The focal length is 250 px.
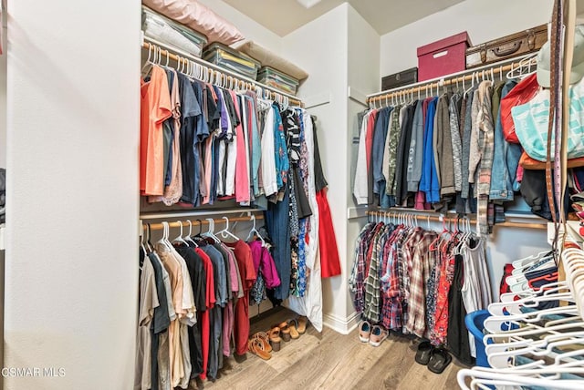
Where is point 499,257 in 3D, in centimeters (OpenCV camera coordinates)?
(146, 44, 177)

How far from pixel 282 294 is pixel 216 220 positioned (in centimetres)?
69

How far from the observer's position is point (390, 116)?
1937 mm

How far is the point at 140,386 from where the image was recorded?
1287mm

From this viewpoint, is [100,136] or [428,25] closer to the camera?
[100,136]

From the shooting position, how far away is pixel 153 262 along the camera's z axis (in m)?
1.27

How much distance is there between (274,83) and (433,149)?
130cm

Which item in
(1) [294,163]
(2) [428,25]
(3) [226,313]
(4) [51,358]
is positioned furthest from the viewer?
(2) [428,25]

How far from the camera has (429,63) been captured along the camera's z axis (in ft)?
6.34

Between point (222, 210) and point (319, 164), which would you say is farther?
point (319, 164)

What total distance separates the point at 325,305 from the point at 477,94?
6.21 ft

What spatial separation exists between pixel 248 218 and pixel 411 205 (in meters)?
1.21

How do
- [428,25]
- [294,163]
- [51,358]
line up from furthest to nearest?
[428,25] > [294,163] > [51,358]

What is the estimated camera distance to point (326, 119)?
2.14 meters

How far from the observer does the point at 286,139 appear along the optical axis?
181 centimetres

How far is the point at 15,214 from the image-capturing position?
0.87 meters

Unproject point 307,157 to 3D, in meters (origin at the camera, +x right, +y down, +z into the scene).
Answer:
(0.12, -0.28, 1.90)

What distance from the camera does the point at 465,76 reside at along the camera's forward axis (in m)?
1.74

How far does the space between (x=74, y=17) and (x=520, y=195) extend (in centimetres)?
240

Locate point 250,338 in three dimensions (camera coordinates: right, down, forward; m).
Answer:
(-0.31, 1.07, 1.87)

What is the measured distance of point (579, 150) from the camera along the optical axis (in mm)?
1031

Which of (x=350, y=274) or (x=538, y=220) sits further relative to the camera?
(x=350, y=274)

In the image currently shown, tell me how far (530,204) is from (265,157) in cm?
148
